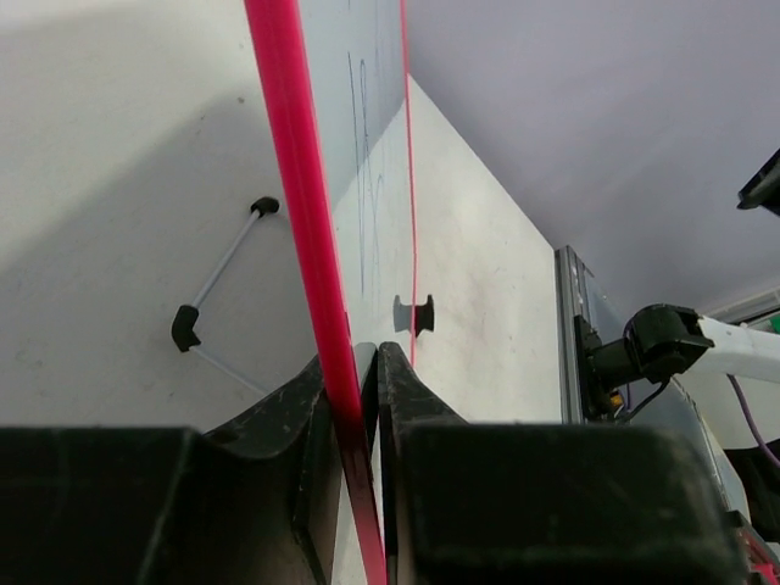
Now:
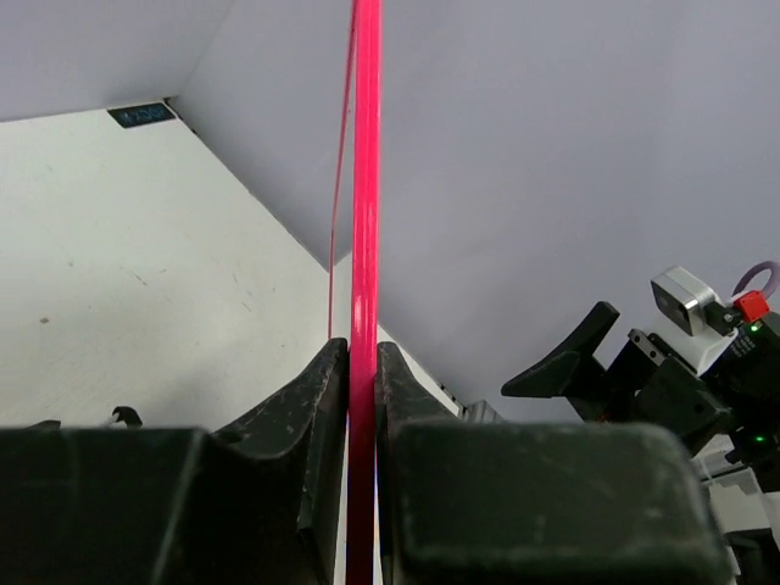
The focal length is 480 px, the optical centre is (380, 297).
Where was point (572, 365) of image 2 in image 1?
moved
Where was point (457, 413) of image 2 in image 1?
[553, 254]
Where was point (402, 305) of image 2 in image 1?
[503, 144]
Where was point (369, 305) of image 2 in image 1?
moved
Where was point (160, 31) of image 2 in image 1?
out of view
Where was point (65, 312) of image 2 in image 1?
[255, 95]
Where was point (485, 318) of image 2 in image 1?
[590, 156]
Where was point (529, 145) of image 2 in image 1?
out of view
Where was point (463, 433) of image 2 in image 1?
on the gripper
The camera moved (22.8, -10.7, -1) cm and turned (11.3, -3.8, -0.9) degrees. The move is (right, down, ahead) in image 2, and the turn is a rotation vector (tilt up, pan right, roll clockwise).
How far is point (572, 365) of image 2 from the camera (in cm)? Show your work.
Same point in image 1: it moved, so can't triangulate
Depth by eye ≈ 44.3 cm
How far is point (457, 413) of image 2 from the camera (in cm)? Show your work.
Same point in image 1: (553, 254)
Lens distortion: small
With the camera's turn undone = (553, 254) rotated by (-11.3, 3.8, 0.9) degrees = (590, 352)
Shift in x = 590 - 457 = 133 px
Pixels from centre = 590 - 380 = 210 px
Depth = (focal length · move right - pixels from centre · move ahead) / shift = (480 · 22.8 - 210 · (-1)) / 133 = (10944 - (-210)) / 133 = 11154 / 133 = 83.9 cm
